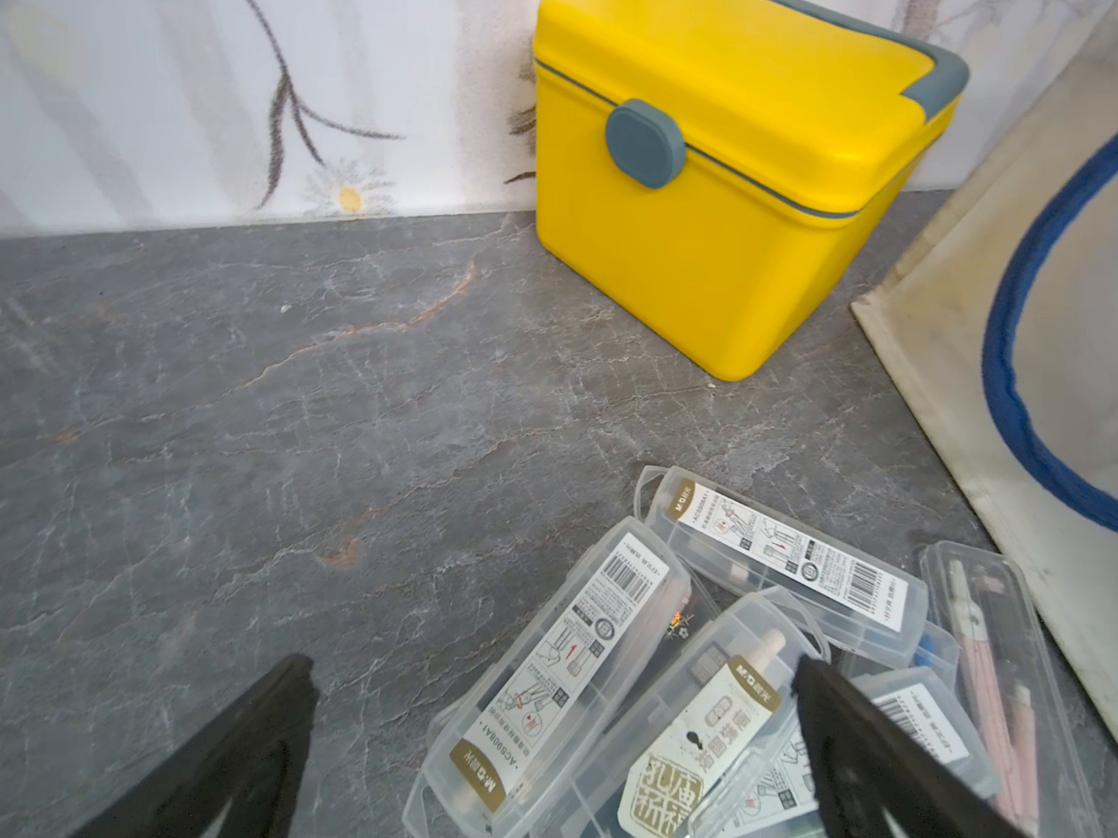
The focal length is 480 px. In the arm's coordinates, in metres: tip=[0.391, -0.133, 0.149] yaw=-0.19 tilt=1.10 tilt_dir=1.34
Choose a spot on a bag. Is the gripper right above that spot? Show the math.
Bag: at (1114, 284)
Where the gripper would land: (536, 723)
Gap right in the image ≈ 0.238 m
Gap up in the image ≈ 0.143 m
Image right, in the arm's axes = (cos(yaw), sin(yaw)) = (cos(-0.19), sin(-0.19)) = (0.982, -0.189)
Image up, in the arm's axes = (-sin(yaw), cos(yaw)) = (0.189, 0.982)
Move = gap right × image right + gap up × image up = 0.238 × (0.982, -0.189) + 0.143 × (0.189, 0.982) = (0.261, 0.095) m
New position = tip + move = (0.391, -0.133) + (0.261, 0.095) = (0.652, -0.038) m
Distance to move = √(0.261² + 0.095²) = 0.278 m
Lined up (within 0.02 m)? 0.278 ≥ 0.02, so no
